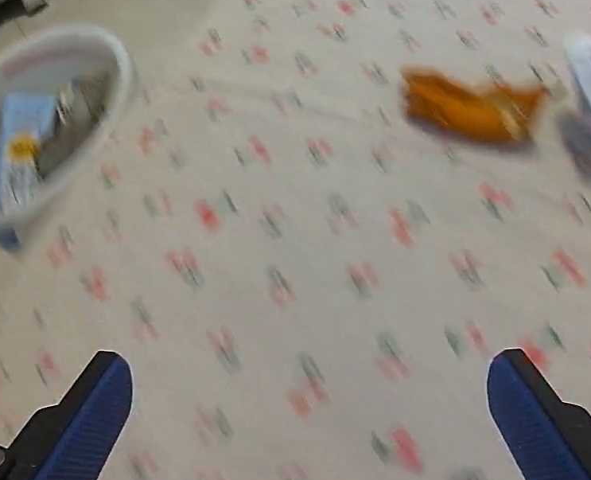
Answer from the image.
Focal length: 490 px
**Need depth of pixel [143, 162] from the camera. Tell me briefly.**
25.1 centimetres or so.

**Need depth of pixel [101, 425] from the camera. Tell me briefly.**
9.2 centimetres or so.

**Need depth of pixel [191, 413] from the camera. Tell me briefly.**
18.1 centimetres or so.

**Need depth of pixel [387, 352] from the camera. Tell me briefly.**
18.0 centimetres or so.

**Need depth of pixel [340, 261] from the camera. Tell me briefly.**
20.1 centimetres or so.

